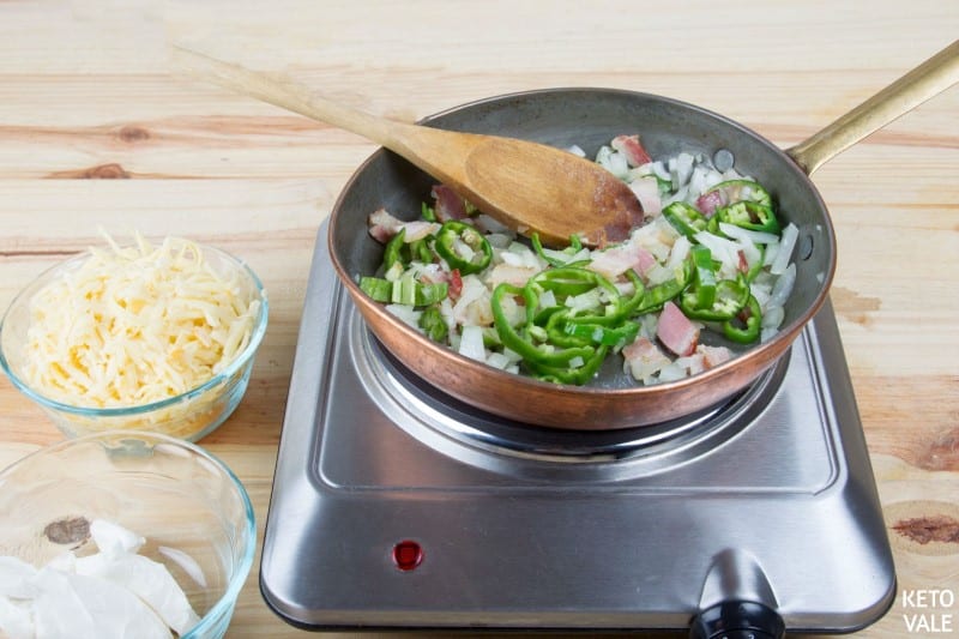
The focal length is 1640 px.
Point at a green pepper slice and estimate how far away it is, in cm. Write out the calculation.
Pixel: (524, 339)
Edge pixels: (492, 296), (565, 366)
Span in pixels = √((565 - 492)² + (366 - 296)²) = 101 px
True span ≈ 3.9 cm
Distance = focal length × true span / span in pixels = 1640 × 3.9 / 101 = 63.3 cm
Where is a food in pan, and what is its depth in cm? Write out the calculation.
Pixel: (597, 290)
Edge pixels: (363, 290), (791, 265)
Span in pixels = √((791 - 363)² + (290 - 265)²) = 429 px
True span ≈ 17.5 cm
Distance = focal length × true span / span in pixels = 1640 × 17.5 / 429 = 66.9 cm
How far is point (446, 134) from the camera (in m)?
0.685
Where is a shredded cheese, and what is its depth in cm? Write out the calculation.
Pixel: (137, 325)
Edge pixels: (26, 356), (257, 291)
Span in pixels = √((257 - 26)² + (356 - 291)²) = 240 px
True span ≈ 9.8 cm
Distance = focal length × true span / span in pixels = 1640 × 9.8 / 240 = 67.0 cm
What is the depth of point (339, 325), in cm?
69.0
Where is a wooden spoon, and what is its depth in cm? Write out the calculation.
Pixel: (466, 162)
Edge pixels: (175, 50), (639, 223)
Span in pixels = √((639 - 175)² + (223 - 50)²) = 495 px
True span ≈ 21.0 cm
Distance = focal length × true span / span in pixels = 1640 × 21.0 / 495 = 69.6 cm
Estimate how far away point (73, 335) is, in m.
0.665
